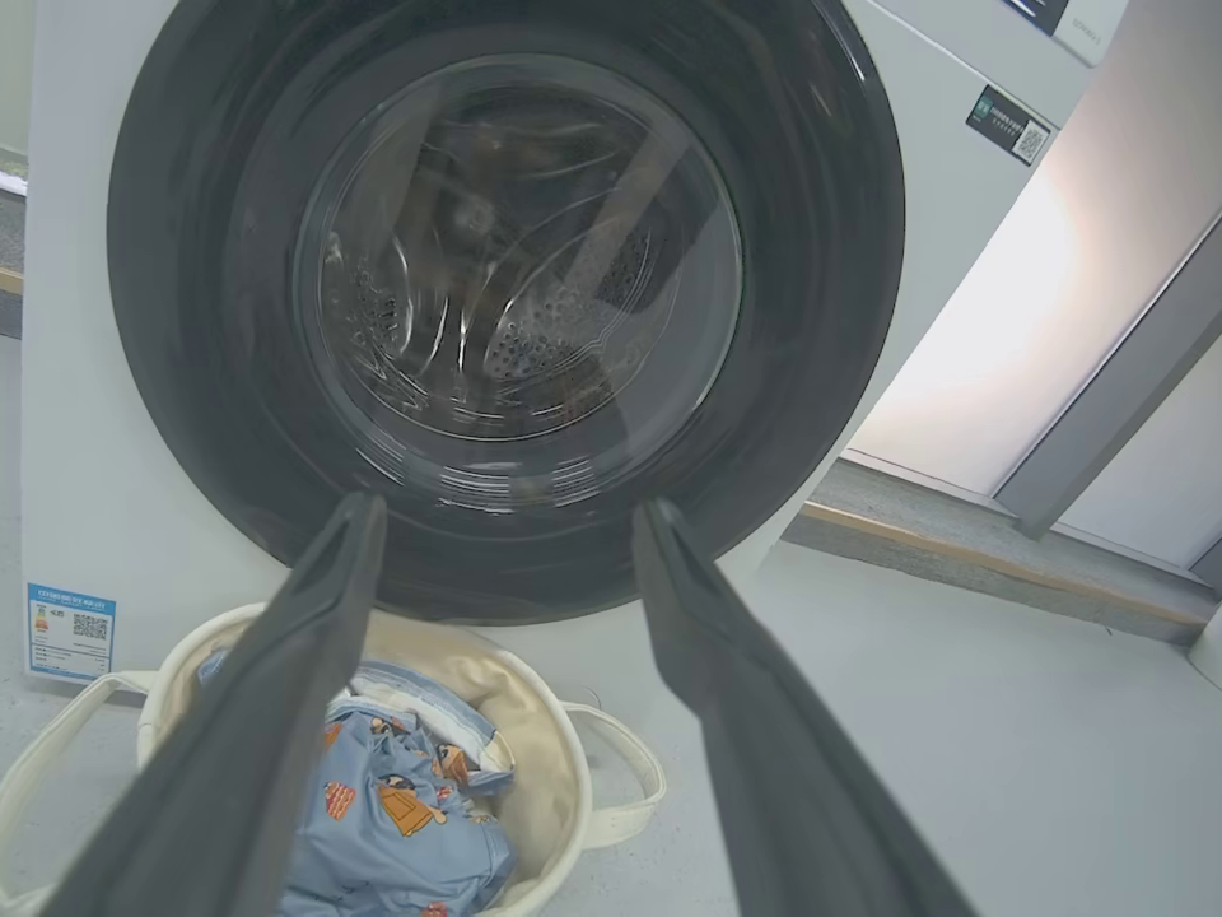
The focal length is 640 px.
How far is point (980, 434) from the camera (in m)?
1.80
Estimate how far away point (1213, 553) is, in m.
2.12
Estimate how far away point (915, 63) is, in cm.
37.5
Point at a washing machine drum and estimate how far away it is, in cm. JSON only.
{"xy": [508, 224], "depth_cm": 43.3}
